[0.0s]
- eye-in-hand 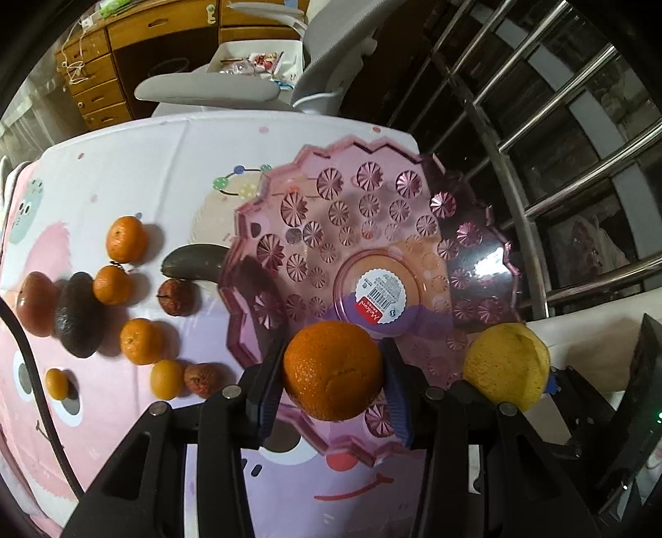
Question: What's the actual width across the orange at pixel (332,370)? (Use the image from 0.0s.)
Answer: The orange at pixel (332,370) is roughly 39 millimetres across.

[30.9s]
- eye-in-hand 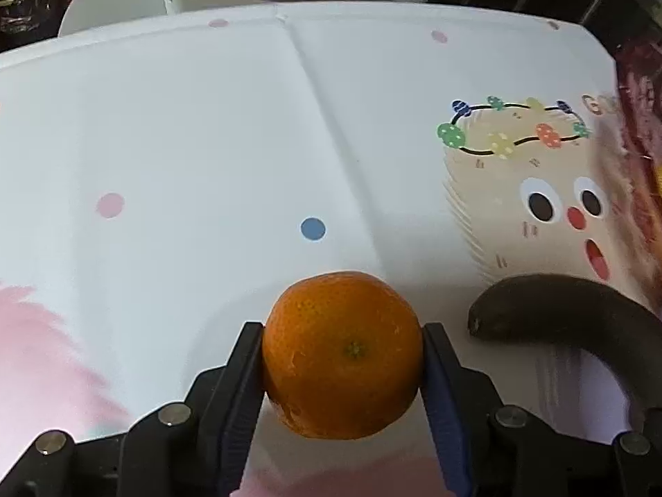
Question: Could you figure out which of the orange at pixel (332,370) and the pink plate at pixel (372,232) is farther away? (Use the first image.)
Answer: Checking the orange at pixel (332,370) against the pink plate at pixel (372,232), the farther from the camera turns out to be the pink plate.

